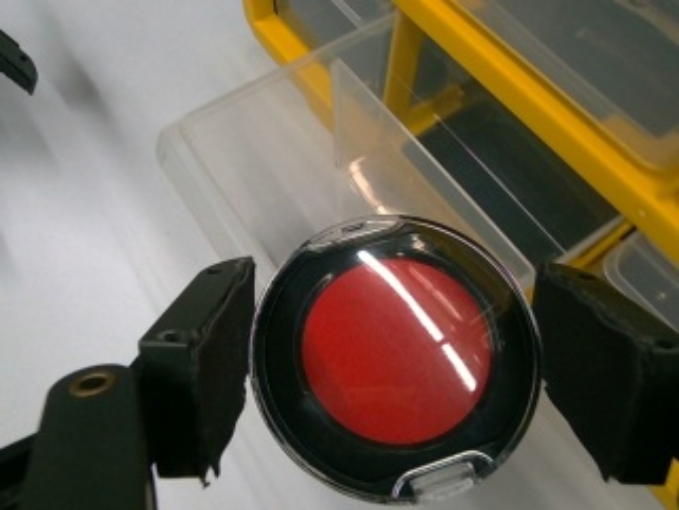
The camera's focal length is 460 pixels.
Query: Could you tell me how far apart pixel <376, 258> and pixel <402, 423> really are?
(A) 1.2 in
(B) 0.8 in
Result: (A)
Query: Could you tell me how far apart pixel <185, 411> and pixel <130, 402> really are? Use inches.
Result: 0.4 in
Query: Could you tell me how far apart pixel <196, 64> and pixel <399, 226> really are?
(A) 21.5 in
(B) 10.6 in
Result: (B)
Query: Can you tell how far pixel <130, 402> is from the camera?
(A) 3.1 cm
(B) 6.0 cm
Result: (B)
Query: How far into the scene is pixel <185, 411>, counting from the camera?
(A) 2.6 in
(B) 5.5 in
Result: (A)
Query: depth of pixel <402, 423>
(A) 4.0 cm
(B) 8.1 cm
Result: (B)
